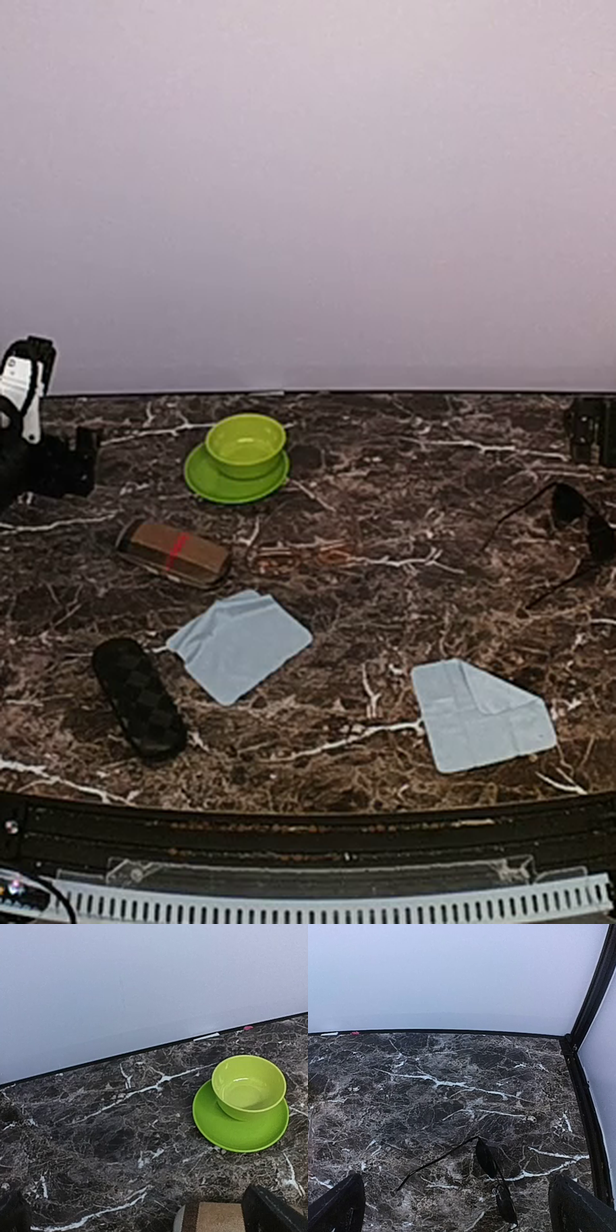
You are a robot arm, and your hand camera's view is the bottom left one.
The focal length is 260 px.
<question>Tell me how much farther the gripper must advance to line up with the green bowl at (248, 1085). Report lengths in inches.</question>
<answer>11.4 inches</answer>
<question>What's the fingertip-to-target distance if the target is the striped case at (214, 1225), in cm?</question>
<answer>20.8 centimetres</answer>
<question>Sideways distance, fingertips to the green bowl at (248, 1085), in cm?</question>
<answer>right: 18.7 centimetres</answer>
